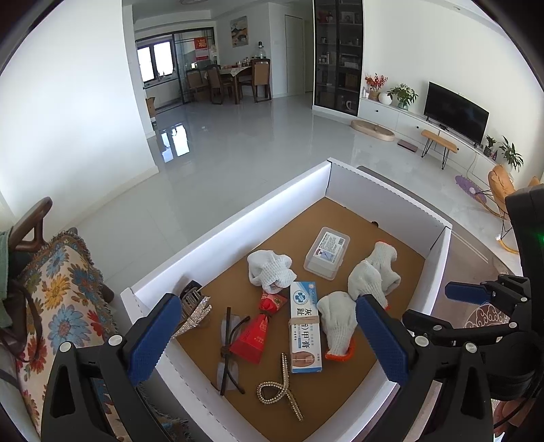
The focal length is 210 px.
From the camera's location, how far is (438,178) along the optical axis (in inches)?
58.67

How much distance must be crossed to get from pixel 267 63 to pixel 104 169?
335.7 centimetres

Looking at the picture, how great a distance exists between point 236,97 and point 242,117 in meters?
1.088

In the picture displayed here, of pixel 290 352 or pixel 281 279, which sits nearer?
pixel 290 352

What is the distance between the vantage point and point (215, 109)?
309.2 centimetres

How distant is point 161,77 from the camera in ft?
11.003

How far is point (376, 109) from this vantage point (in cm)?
207.8

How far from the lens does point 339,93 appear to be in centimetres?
237.7

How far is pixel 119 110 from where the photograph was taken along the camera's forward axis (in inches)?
40.87

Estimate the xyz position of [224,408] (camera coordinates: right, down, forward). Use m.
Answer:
(-0.045, 0.187, 0.168)

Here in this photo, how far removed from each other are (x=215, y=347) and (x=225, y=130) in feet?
8.130

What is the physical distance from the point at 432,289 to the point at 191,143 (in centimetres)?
232.9

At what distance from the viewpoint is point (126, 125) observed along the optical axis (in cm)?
114.7

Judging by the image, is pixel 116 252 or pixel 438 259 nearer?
pixel 438 259

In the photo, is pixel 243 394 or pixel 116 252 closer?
pixel 243 394

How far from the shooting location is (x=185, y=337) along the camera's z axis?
0.858 ft

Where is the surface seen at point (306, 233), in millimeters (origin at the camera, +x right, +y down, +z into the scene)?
(74, -6, 390)

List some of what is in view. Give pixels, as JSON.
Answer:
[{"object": "television", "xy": [456, 117]}]
